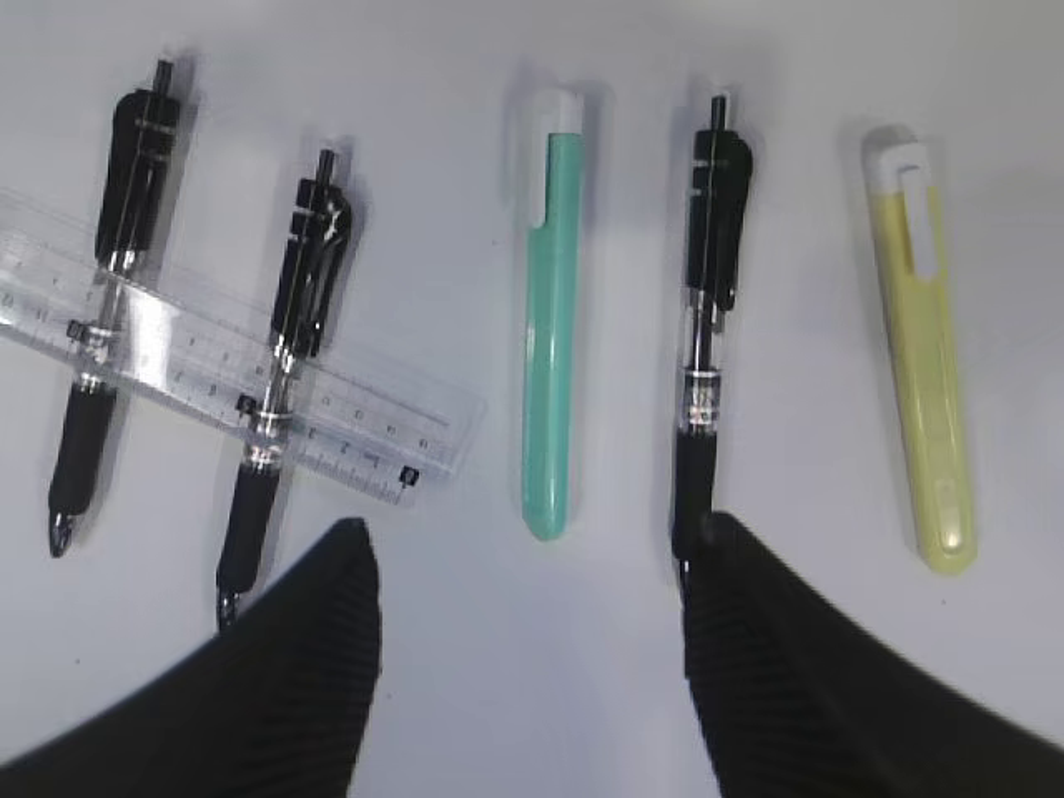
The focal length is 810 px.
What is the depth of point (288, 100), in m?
0.228
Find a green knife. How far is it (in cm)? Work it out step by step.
Pixel: (552, 318)
Edges: (540, 539), (559, 89)
Size in the image = sqrt((559 - 540)**2 + (539 - 89)**2) = 450 px
True size ~ 12.8 cm
Depth = focal length * true size / size in the image = 810 * 12.8 / 450 = 23.0 cm
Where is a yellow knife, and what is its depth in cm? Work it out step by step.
Pixel: (923, 349)
Edges: (893, 127), (953, 574)
Size in the image = sqrt((953 - 893)**2 + (574 - 127)**2) = 451 px
True size ~ 13.2 cm
Depth = focal length * true size / size in the image = 810 * 13.2 / 451 = 23.7 cm
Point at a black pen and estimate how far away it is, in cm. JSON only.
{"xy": [707, 364], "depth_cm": 23.2}
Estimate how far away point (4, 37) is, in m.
0.225
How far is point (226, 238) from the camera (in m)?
0.235
